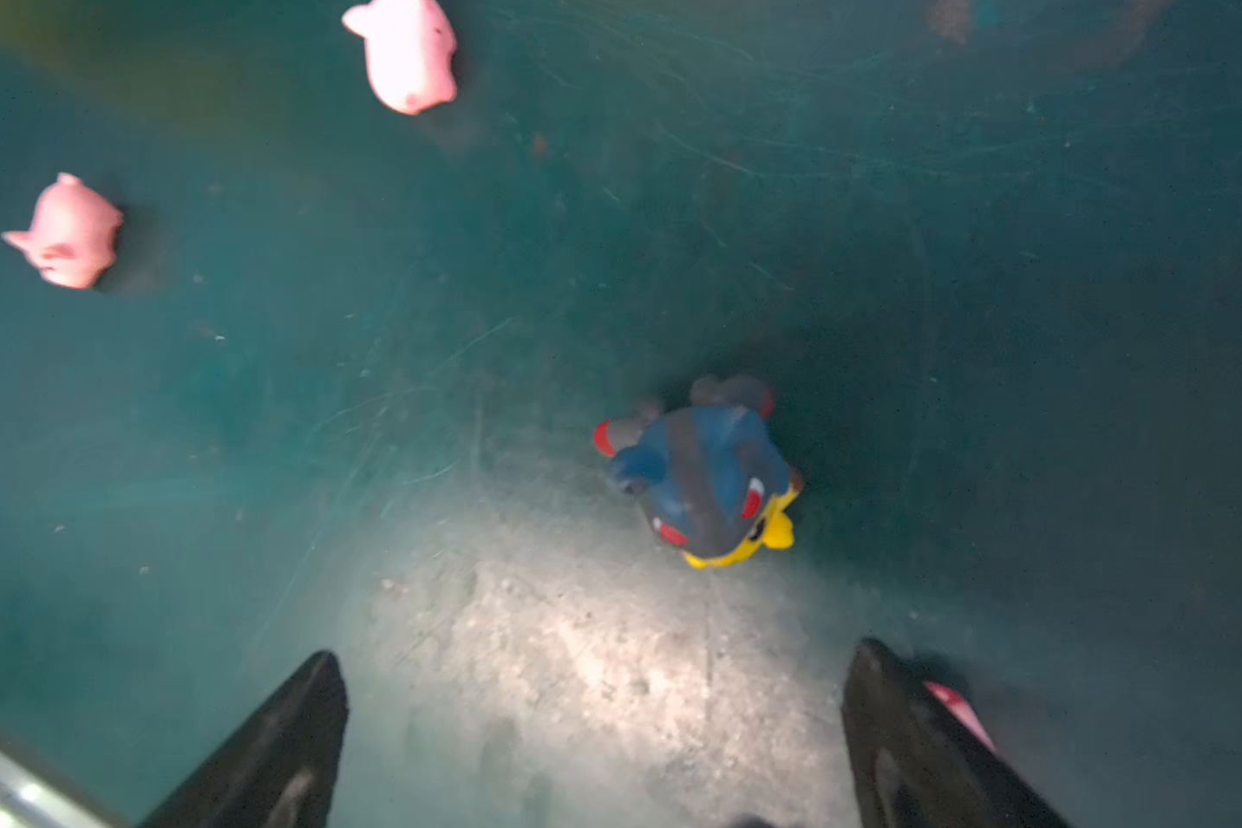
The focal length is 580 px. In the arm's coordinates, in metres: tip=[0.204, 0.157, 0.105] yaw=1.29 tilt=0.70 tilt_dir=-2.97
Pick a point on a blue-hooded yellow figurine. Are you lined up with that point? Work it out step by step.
Blue-hooded yellow figurine: at (707, 475)
Where the gripper would land if it went straight down: (679, 561)
Offset right in the image ≈ 0.018 m
Offset up in the image ≈ 0.028 m
Image right, in the arm's axes = (cos(yaw), sin(yaw)) = (cos(1.29), sin(1.29)) = (0.277, 0.961)
Image up, in the arm's axes = (-sin(yaw), cos(yaw)) = (-0.961, 0.277)
Move = offset right × image right + offset up × image up = 0.018 × (0.277, 0.961) + 0.028 × (-0.961, 0.277) = (-0.022, 0.025) m
New position = tip + move = (0.204, 0.157) + (-0.022, 0.025) = (0.182, 0.182) m
Length of the move = √((-0.022)² + 0.025²) = 0.033 m
Lined up (within 0.02 m)? 0.033 ≥ 0.02, so no
